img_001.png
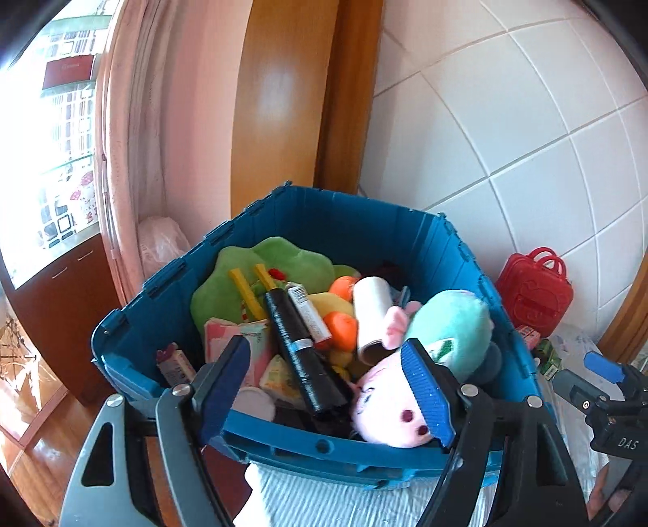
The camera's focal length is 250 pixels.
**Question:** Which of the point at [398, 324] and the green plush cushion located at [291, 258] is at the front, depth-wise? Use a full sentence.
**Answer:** Checking the point at [398, 324] against the green plush cushion located at [291, 258], the one with less depth is the point at [398, 324].

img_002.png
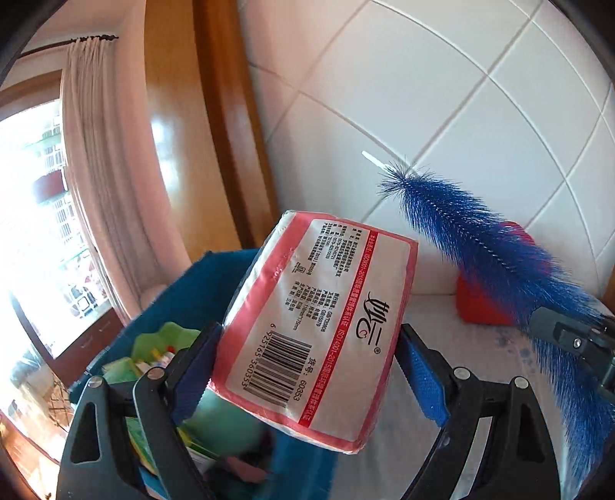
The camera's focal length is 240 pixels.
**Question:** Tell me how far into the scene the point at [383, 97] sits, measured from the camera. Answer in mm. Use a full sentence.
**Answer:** The camera sees the point at [383, 97] at a depth of 535 millimeters.

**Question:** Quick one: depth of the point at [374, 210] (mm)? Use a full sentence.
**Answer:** The distance between the lens and the point at [374, 210] is 704 millimeters.

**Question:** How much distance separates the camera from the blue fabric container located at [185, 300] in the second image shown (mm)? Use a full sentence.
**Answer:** From the look of it, the blue fabric container located at [185, 300] in the second image shown is 508 millimeters from the camera.

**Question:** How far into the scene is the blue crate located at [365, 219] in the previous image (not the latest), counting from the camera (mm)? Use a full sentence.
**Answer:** Looking through the camera, the blue crate located at [365, 219] in the previous image (not the latest) is about 566 millimeters away.

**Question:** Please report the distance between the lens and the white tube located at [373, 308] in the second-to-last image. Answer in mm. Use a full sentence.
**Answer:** The camera sees the white tube located at [373, 308] in the second-to-last image at a depth of 248 millimeters.

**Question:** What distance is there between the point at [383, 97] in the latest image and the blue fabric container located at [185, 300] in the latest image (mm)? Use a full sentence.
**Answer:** In the real scene, the point at [383, 97] in the latest image and the blue fabric container located at [185, 300] in the latest image are separated by 759 millimeters, point to point.

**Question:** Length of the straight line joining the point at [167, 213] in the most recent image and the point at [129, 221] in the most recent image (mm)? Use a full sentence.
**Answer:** The real-world distance between the point at [167, 213] in the most recent image and the point at [129, 221] in the most recent image is approximately 297 millimeters.

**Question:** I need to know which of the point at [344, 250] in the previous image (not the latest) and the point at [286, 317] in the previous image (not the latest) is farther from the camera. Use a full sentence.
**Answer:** Comparing the point at [344, 250] in the previous image (not the latest) with the point at [286, 317] in the previous image (not the latest), the object at greater depth is the point at [344, 250] in the previous image (not the latest).

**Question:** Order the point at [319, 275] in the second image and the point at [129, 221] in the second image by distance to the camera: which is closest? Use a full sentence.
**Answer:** For the point at [319, 275] in the second image versus the point at [129, 221] in the second image, closer to the camera is the point at [319, 275] in the second image.

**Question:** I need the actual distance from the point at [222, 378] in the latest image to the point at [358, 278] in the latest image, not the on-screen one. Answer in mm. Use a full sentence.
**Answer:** A string stretched from the point at [222, 378] in the latest image to the point at [358, 278] in the latest image would measure 79 millimeters.

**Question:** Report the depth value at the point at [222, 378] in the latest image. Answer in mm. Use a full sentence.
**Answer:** The camera depth at the point at [222, 378] in the latest image is 90 millimeters.

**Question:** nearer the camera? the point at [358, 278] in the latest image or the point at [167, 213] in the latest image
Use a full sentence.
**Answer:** Between the point at [167, 213] in the latest image and the point at [358, 278] in the latest image, the nearer to the camera turns out to be the point at [358, 278] in the latest image.

